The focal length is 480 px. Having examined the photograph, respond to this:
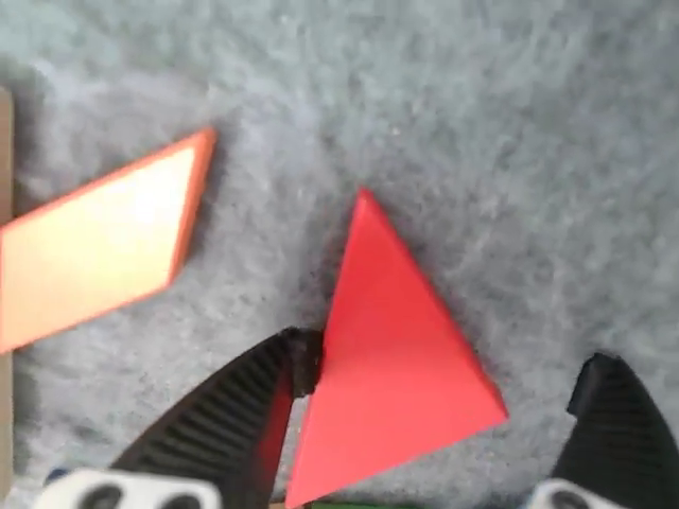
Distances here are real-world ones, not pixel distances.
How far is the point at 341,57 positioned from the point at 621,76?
5.0cm

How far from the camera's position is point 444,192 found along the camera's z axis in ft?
0.316

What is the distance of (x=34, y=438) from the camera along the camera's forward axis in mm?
135

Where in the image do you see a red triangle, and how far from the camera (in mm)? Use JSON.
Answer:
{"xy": [393, 361], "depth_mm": 114}

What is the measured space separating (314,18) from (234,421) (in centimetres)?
7.4

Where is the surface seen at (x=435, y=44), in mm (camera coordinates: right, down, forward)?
(15, -37, 84)

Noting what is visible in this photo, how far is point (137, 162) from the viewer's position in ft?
0.298

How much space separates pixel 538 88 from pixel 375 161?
0.032 m

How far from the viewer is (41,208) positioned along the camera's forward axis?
0.314 ft

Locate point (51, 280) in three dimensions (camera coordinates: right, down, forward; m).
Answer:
(-0.062, 0.005, 0.100)

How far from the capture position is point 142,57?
8.7cm

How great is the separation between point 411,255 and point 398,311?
0.044 feet

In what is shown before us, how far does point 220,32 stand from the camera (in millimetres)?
84

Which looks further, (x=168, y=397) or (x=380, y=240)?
(x=168, y=397)

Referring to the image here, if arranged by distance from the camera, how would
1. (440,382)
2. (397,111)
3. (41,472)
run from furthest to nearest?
(41,472) → (440,382) → (397,111)

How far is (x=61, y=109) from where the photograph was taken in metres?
0.091

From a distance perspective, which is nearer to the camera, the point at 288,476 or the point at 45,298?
the point at 45,298

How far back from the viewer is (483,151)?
92mm
